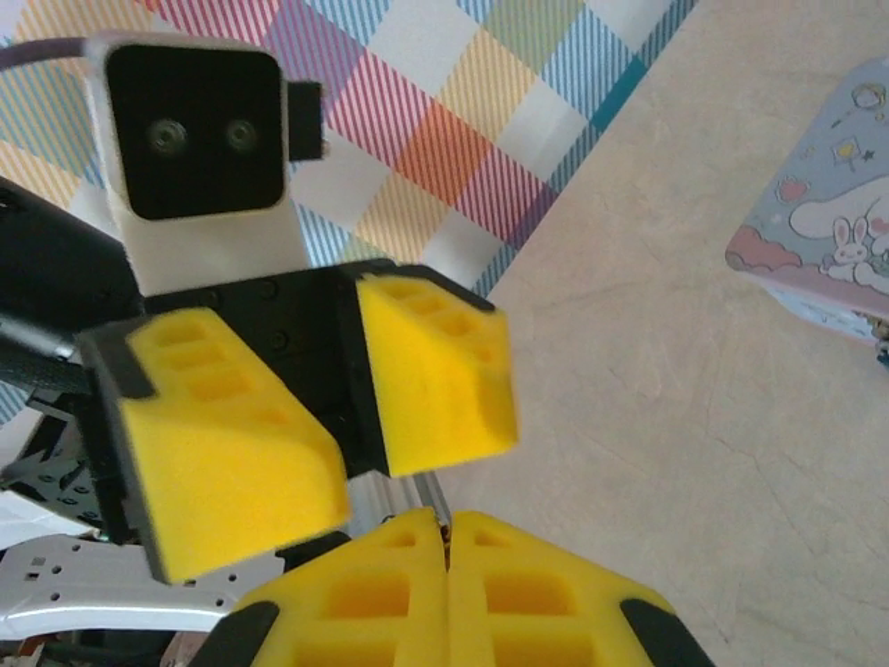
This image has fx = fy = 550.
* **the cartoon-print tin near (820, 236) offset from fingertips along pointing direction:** 19 cm
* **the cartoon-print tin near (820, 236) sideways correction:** right 19 cm
